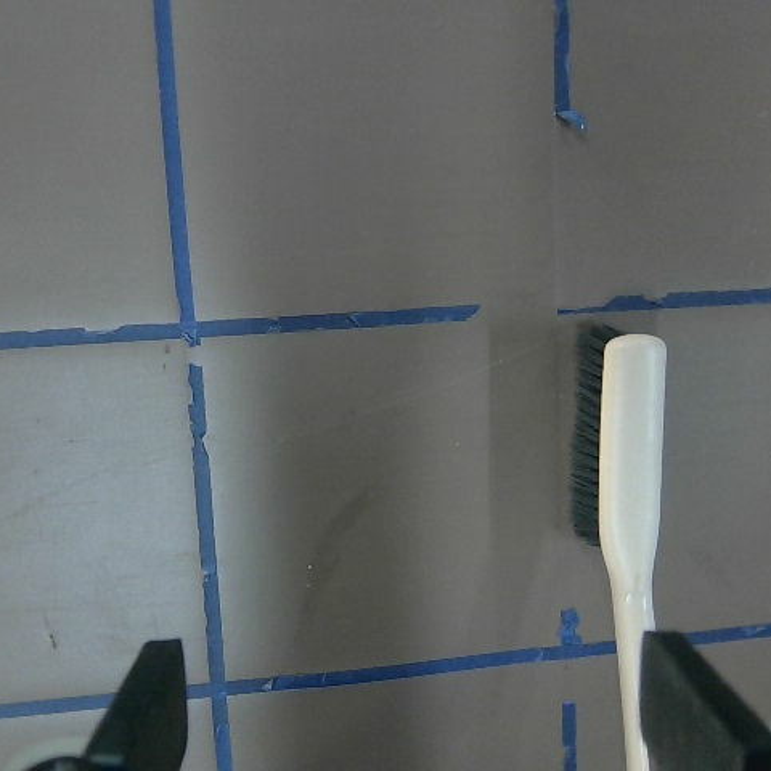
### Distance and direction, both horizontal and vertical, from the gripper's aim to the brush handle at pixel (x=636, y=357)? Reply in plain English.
Needs 15.7 cm right and 4.3 cm up to point at the brush handle at pixel (x=636, y=357).

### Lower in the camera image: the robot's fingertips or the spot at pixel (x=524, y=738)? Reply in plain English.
The spot at pixel (x=524, y=738) is lower in the camera image.

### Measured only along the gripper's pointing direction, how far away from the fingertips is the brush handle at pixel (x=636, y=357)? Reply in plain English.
Close to 29.4 cm.

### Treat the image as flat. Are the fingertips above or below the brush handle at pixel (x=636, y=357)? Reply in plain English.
In the image, the fingertips are below the brush handle at pixel (x=636, y=357).

